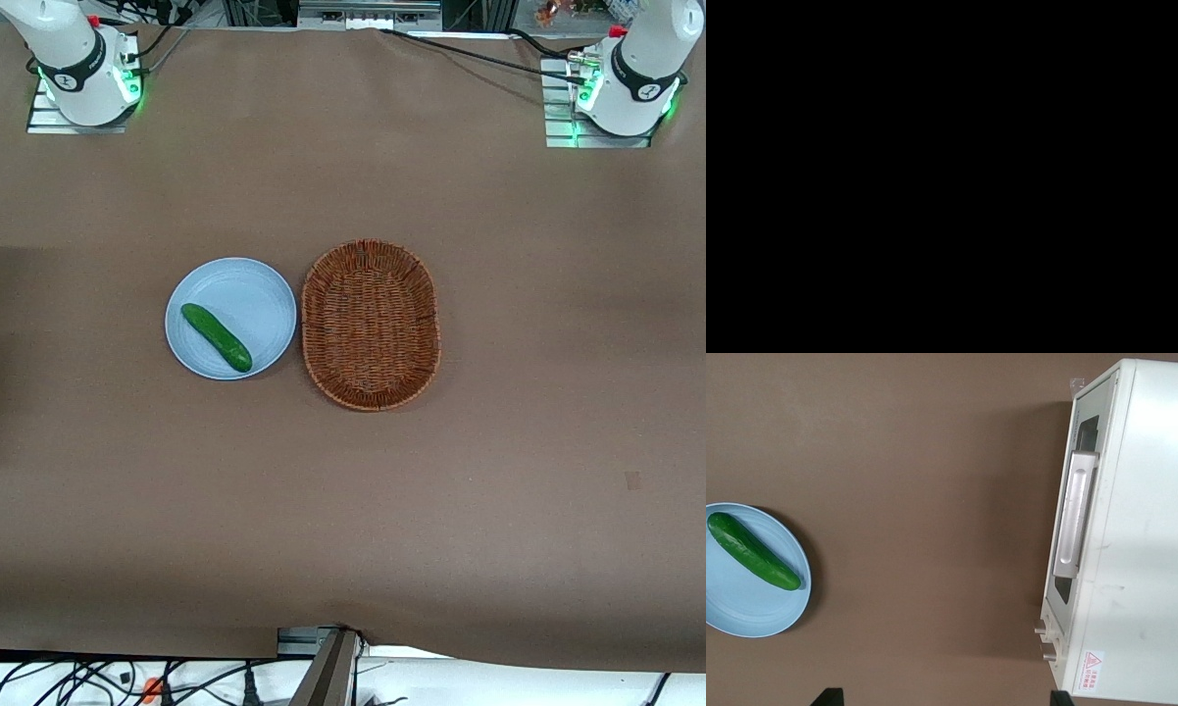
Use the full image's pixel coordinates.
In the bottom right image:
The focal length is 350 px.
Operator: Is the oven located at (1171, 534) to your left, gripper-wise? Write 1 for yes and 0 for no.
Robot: 0
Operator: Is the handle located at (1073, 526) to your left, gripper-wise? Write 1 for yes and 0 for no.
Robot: 0
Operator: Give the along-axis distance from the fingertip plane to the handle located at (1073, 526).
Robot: 22.2 cm
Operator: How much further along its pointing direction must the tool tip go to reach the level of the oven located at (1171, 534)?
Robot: 20.5 cm
